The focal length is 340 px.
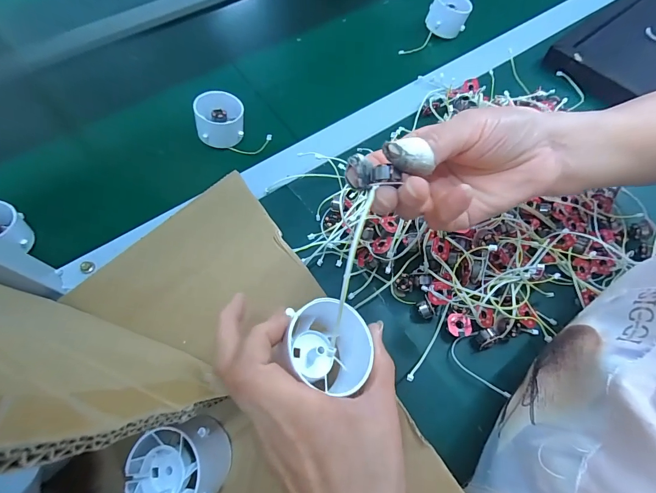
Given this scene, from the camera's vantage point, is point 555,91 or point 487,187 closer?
point 487,187

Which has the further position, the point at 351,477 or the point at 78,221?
the point at 78,221

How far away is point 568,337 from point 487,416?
9.3 cm

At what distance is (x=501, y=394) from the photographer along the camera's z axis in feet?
0.89

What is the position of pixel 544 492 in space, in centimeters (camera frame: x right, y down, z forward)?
(10.1, 11.5, 16.1)

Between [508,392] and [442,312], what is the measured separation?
78mm

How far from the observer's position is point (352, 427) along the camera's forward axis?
0.15 meters

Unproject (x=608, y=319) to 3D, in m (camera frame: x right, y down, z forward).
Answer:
(0.172, 0.045, 0.210)

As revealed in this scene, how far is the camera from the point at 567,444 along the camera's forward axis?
166 mm

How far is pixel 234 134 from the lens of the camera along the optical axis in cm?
37.8

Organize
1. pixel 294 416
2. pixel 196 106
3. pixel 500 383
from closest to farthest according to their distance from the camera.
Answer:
pixel 294 416 < pixel 500 383 < pixel 196 106

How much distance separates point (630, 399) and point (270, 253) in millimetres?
217

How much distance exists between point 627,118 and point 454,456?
26.0 cm

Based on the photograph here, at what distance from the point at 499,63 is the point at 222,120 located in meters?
0.37

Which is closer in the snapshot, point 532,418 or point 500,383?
point 532,418

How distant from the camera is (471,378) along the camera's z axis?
0.28 metres

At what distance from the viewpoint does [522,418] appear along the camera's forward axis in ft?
0.67

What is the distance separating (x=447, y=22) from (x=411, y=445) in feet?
1.64

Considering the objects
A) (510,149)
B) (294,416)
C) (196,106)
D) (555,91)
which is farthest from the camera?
(555,91)

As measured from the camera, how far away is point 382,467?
0.15 meters

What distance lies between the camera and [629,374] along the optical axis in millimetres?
165

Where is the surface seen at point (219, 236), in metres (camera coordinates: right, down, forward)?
(-0.086, -0.008, 0.271)

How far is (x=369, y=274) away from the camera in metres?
0.32
